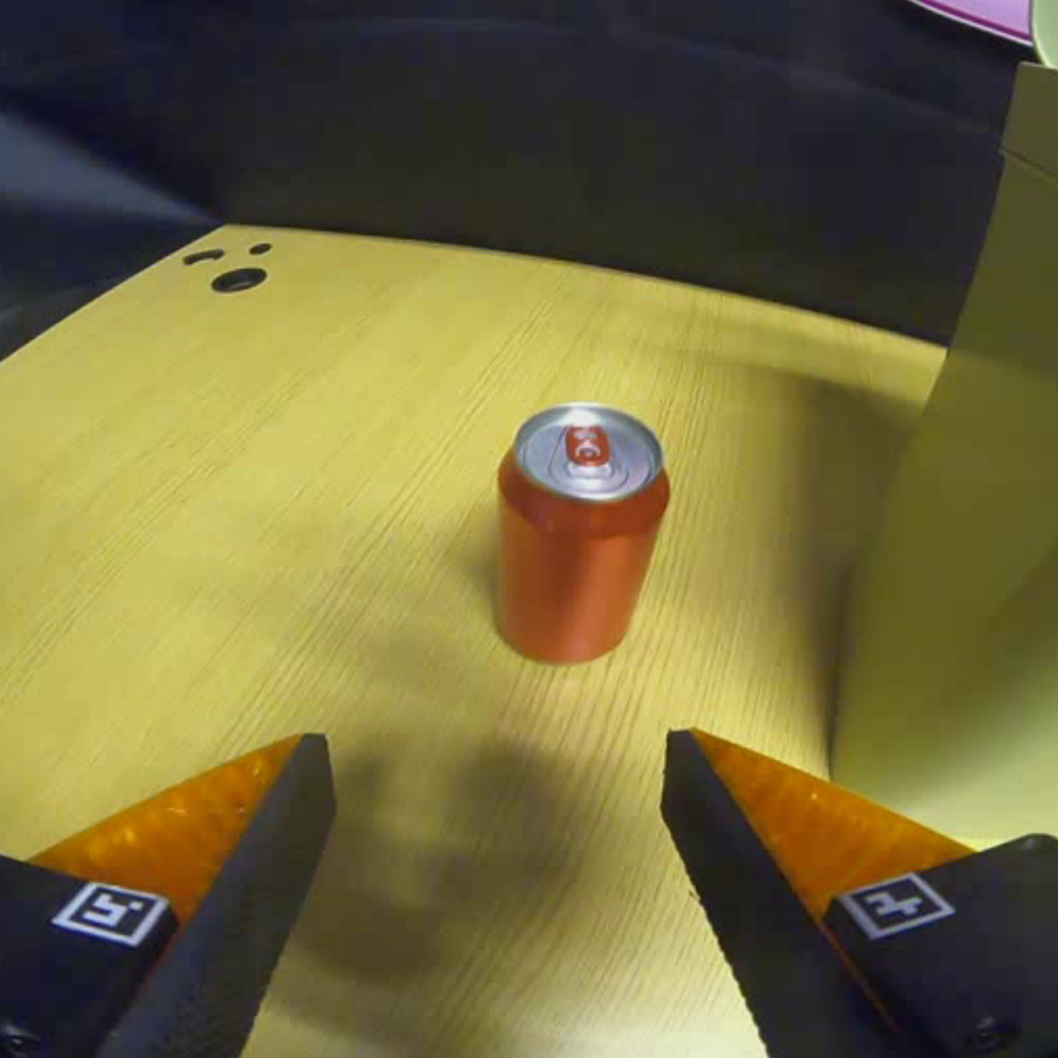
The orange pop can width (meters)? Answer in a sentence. The real width of the orange pop can is roughly 0.056 m.
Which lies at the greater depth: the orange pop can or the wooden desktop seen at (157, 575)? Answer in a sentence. Between the orange pop can and the wooden desktop, the one lying at greater depth is the wooden desktop.
